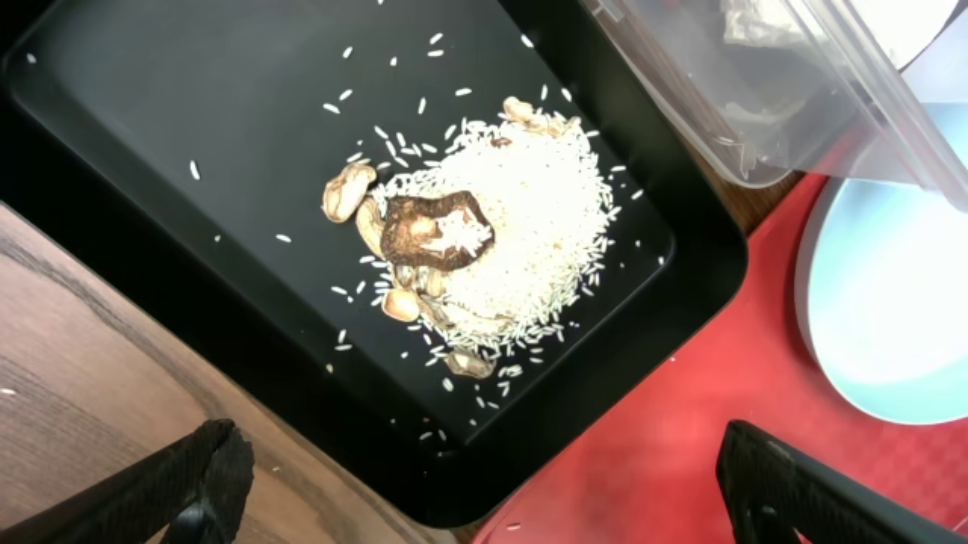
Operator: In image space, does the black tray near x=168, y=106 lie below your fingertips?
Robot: No.
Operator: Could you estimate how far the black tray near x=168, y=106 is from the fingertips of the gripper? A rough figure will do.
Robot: 18 cm, roughly.
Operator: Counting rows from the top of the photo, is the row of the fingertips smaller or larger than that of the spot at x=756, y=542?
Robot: The row number is smaller for the fingertips.
